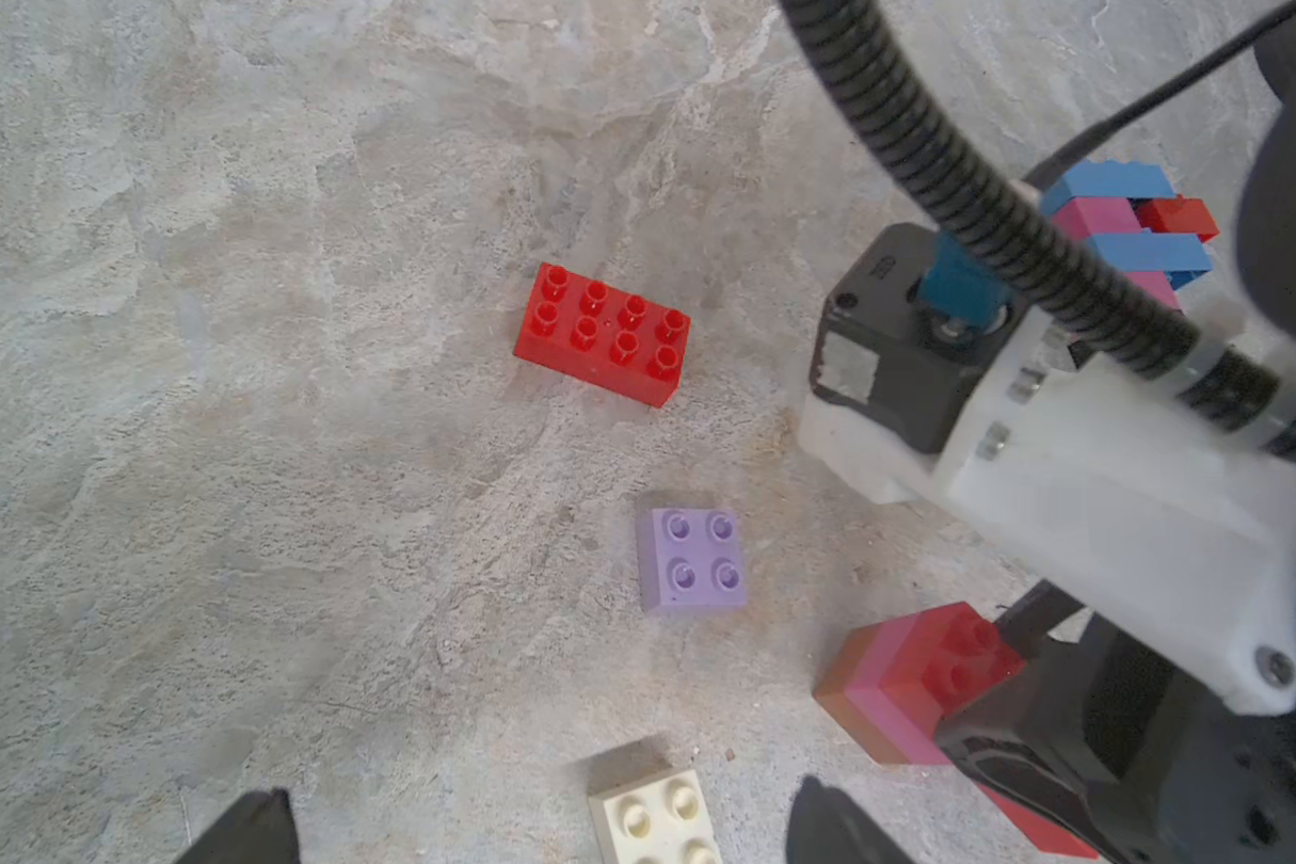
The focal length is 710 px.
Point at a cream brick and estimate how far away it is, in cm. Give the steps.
Position in the image: (659, 845)
Opposite edges: (605, 861), (712, 830)
Span in pixels = sqrt((712 - 605)^2 + (861 - 830)^2) = 111 px
Physical span ≈ 3.3 cm
Distance = focal length * physical span / span in pixels = 710 * 3.3 / 111 = 21.1 cm
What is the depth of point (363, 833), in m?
0.207
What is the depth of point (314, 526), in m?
0.236
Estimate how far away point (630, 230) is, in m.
0.306
